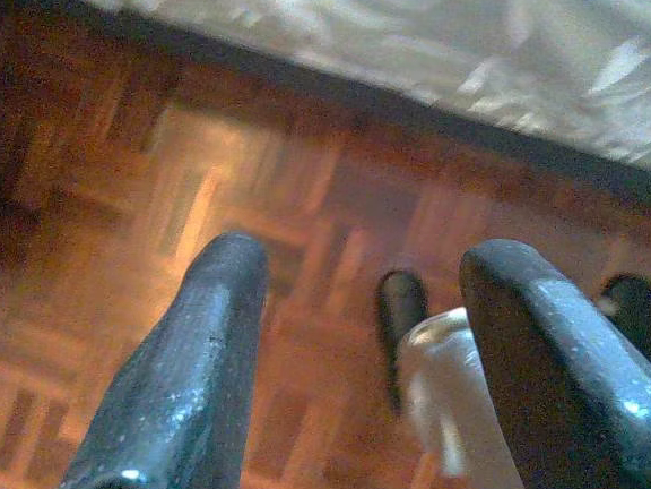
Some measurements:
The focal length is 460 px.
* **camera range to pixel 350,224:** 64.8 centimeters
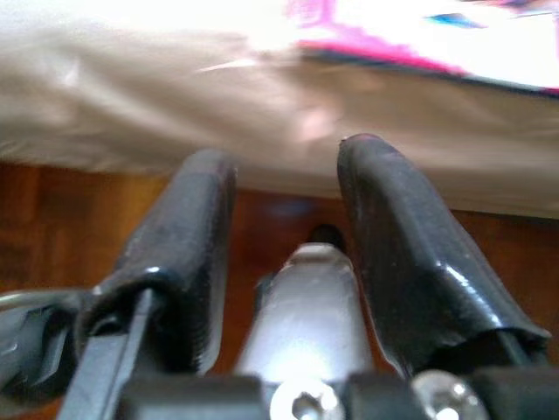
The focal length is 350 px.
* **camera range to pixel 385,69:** 23.8 centimeters
